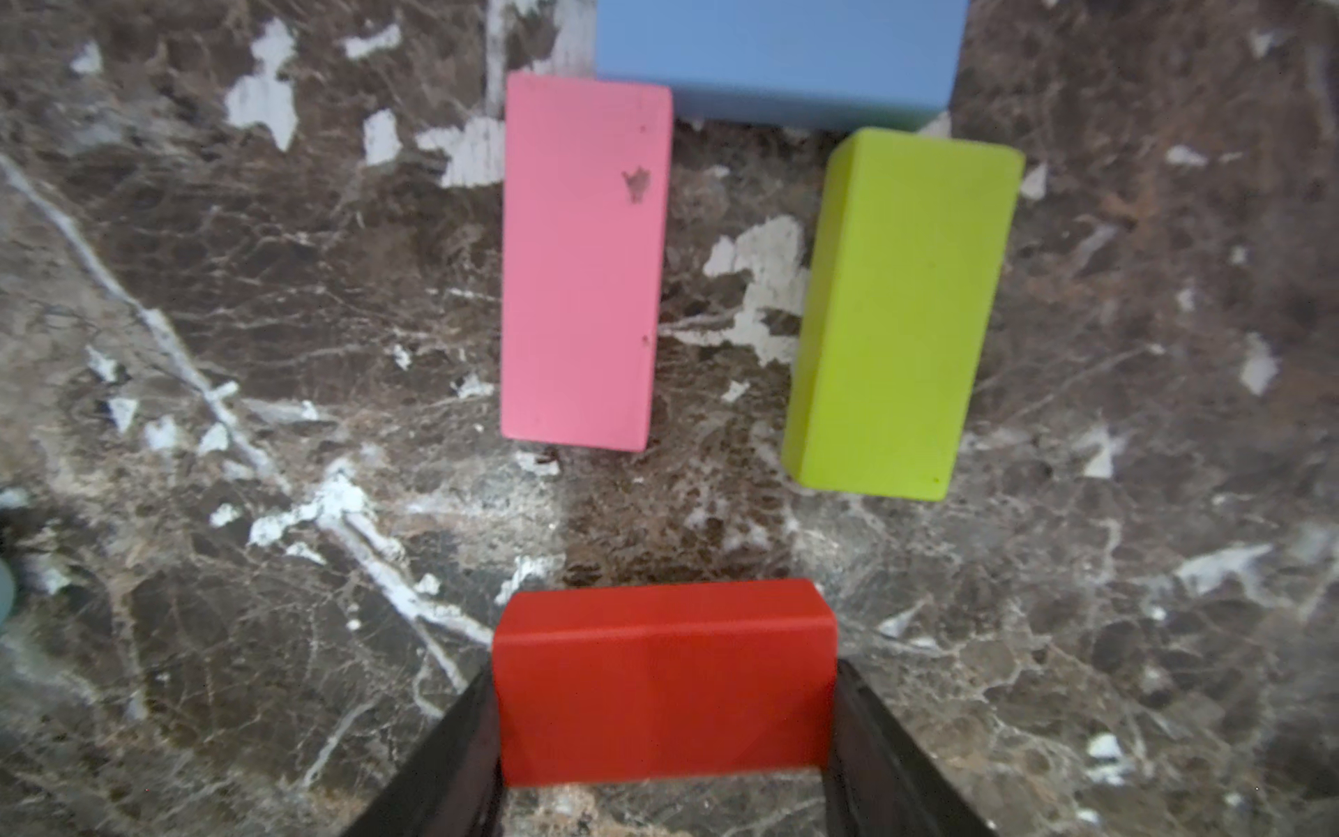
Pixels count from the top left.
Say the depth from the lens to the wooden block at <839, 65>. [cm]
7.8

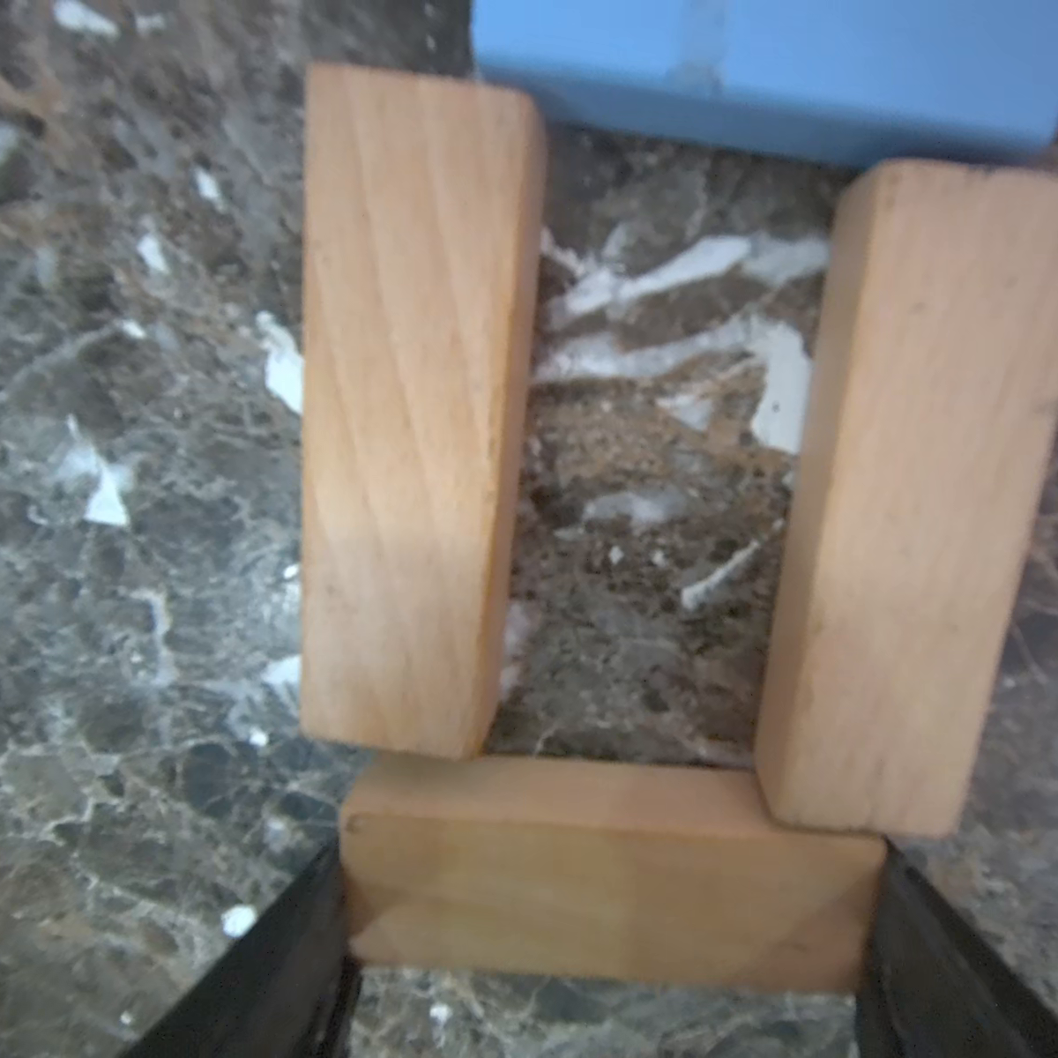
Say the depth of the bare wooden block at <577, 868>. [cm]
8.1

